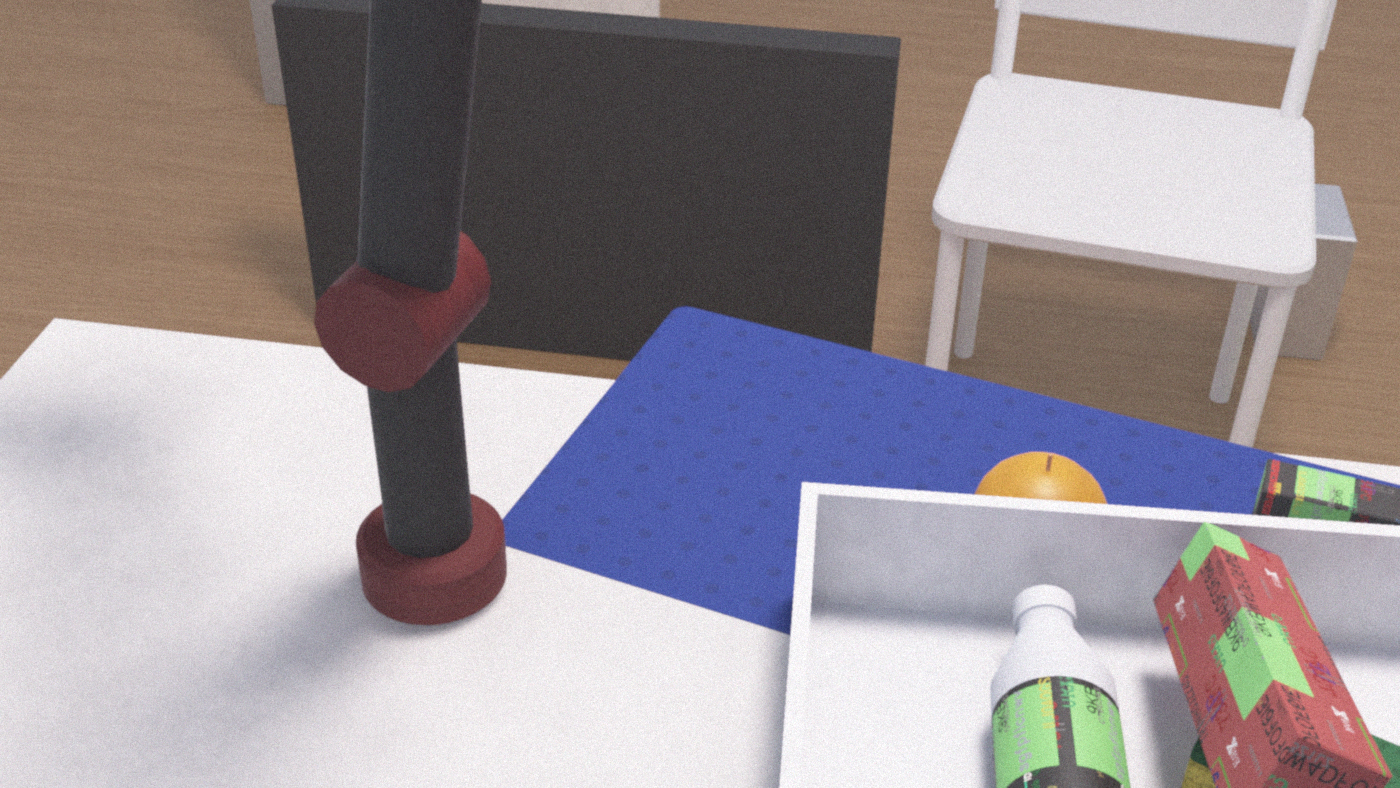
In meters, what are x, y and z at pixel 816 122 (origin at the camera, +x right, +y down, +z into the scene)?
(0.155, -0.362, 2.170)

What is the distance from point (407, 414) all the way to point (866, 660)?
254mm

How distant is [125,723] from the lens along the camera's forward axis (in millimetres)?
766

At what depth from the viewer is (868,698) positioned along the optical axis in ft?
2.56

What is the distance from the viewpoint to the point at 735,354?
3.335 ft

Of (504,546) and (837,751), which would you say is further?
(504,546)

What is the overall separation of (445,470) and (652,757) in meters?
0.17

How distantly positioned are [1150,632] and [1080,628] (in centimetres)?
3.5

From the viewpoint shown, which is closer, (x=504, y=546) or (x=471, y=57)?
(x=471, y=57)

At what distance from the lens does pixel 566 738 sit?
0.76 metres

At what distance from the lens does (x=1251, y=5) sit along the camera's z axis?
6.775 feet

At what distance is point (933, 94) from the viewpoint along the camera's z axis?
320.7cm

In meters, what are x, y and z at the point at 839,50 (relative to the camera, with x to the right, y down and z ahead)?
(0.181, -0.445, 2.107)

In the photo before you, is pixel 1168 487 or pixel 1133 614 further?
pixel 1168 487

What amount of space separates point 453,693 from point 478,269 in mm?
205

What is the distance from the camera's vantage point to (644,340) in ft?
7.96

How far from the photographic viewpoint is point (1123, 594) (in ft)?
2.66

